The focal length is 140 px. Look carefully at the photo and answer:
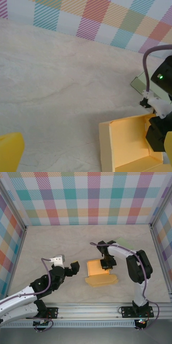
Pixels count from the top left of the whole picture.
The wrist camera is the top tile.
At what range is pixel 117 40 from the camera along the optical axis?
26.36 inches

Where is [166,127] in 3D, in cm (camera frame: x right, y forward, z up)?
(16.2, 27.4, -8.3)

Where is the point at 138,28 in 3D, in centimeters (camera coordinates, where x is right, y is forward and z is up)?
(24.5, 63.8, 26.9)

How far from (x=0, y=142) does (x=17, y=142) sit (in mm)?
13

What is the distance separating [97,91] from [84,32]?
1.013ft

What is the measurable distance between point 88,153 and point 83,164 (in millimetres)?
26

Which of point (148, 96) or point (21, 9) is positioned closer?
point (148, 96)

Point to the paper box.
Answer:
[127,141]

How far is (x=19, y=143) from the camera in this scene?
0.091 metres

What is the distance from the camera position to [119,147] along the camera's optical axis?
316mm

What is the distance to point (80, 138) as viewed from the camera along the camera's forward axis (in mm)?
323

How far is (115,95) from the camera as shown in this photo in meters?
0.454

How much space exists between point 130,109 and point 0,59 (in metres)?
0.404

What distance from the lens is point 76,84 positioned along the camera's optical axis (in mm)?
426

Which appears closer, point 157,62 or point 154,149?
point 154,149

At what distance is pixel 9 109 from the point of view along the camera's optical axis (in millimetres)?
312

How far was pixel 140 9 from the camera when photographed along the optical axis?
0.572 metres

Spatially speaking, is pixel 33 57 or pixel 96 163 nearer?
pixel 96 163
